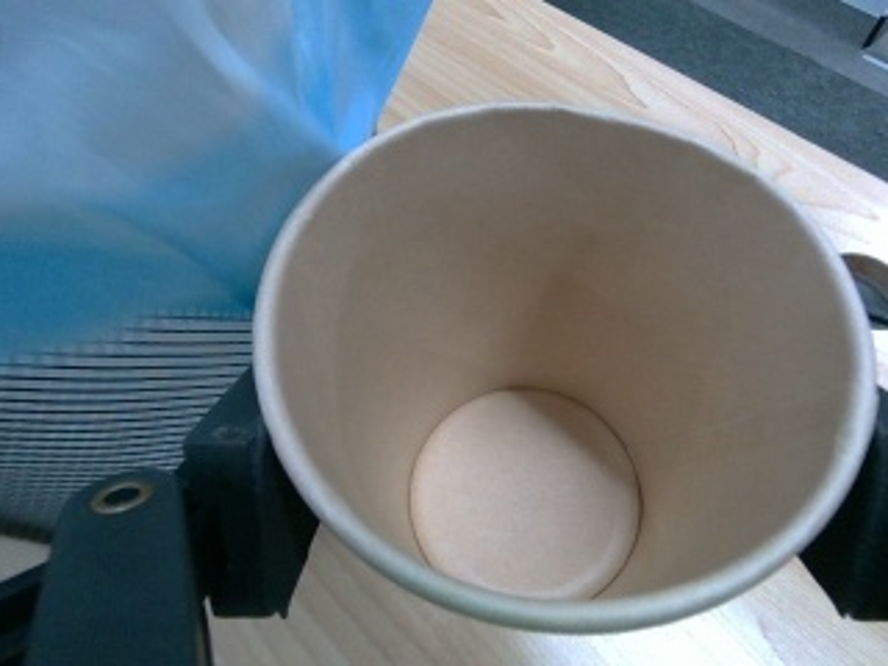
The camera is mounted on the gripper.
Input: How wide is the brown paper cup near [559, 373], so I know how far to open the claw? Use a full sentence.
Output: A gripper closing on the brown paper cup near [559, 373] needs an opening of about 7.4cm.
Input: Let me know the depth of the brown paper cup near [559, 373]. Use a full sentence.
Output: The distance from the camera to the brown paper cup near [559, 373] is 16.8cm.
